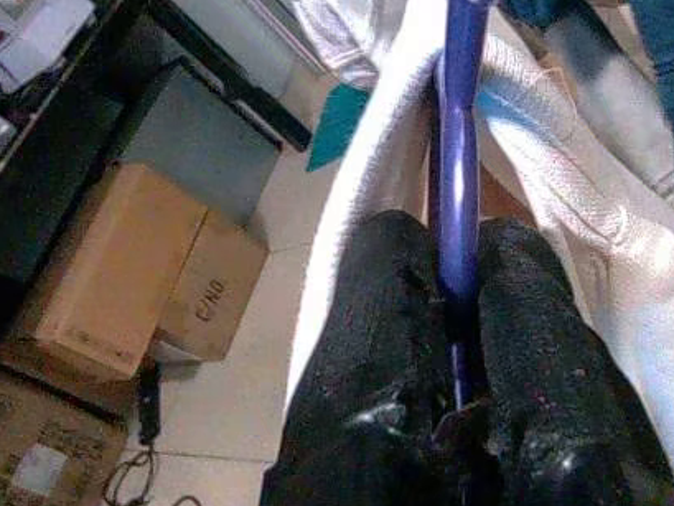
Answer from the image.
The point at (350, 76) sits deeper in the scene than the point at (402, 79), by 17.9 inches.
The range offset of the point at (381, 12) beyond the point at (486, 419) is 15.8 inches.
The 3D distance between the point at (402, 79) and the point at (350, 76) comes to 18.5 inches.
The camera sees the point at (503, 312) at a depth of 2.8 inches.
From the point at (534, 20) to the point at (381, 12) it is 4.6 inches.
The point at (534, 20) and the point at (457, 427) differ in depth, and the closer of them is the point at (457, 427).
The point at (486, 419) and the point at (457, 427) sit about 0.2 inches from each other.
